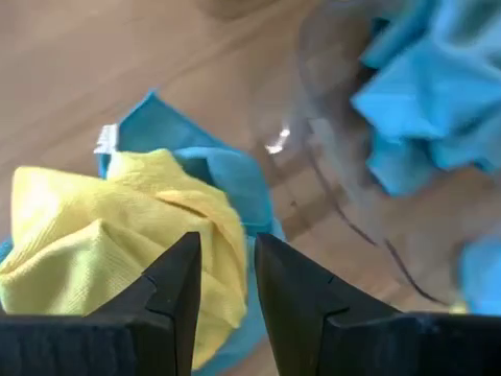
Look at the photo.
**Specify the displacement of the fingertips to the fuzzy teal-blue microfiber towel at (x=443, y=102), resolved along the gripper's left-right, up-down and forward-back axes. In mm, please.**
144 millimeters to the right, 35 millimeters up and 124 millimeters forward.

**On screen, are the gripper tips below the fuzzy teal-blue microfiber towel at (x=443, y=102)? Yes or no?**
Yes.

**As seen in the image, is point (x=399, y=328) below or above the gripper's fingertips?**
Below.

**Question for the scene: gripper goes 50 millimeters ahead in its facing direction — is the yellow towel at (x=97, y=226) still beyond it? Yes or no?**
Yes.

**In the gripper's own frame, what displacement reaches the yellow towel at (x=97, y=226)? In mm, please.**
64 millimeters to the left, 22 millimeters down and 63 millimeters forward.

